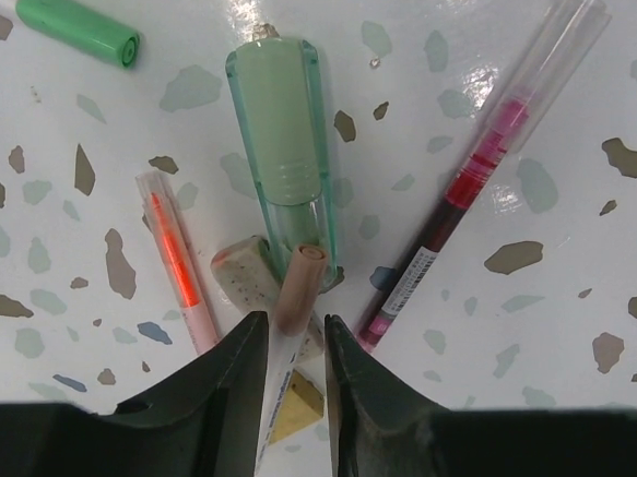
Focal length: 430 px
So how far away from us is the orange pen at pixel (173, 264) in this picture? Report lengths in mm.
Roughly 160 millimeters from the viewpoint.
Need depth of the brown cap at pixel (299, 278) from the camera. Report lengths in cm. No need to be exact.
It's 14 centimeters away.
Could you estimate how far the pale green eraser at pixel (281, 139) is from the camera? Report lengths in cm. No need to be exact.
That's 13 centimeters.
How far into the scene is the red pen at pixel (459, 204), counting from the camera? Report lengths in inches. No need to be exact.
5 inches, roughly.
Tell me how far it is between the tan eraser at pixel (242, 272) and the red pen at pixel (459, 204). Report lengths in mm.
Roughly 78 millimeters in a straight line.
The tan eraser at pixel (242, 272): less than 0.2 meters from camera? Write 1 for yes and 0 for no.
1
